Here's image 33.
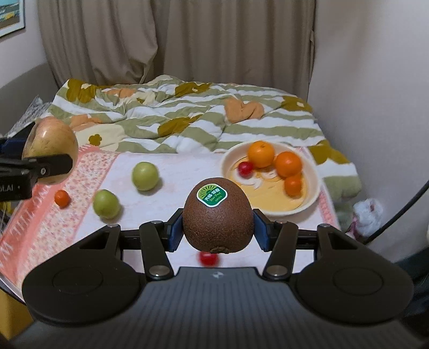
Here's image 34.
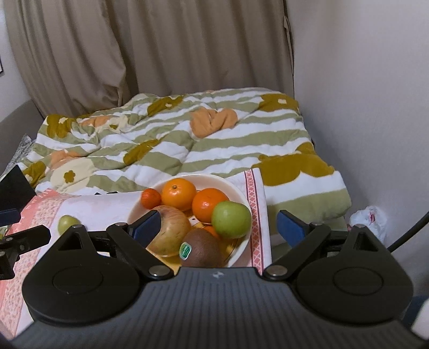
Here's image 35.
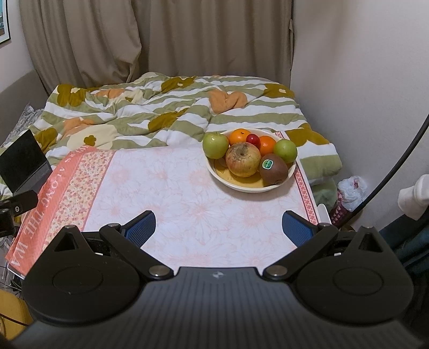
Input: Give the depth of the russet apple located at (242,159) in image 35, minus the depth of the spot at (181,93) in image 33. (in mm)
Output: -781 mm.
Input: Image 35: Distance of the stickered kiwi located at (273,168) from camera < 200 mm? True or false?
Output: False.
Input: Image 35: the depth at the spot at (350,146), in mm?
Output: 782 mm.
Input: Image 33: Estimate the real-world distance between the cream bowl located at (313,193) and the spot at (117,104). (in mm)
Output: 1083 mm.
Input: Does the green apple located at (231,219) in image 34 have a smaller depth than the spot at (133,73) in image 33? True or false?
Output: True.
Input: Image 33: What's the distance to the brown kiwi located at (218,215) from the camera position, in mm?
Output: 114 mm.
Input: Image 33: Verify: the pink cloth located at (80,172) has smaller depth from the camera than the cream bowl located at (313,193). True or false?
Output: False.
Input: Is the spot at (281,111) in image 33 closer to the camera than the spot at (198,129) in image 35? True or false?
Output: False.
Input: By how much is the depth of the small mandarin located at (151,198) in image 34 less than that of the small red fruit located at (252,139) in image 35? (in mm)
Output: 113 mm.
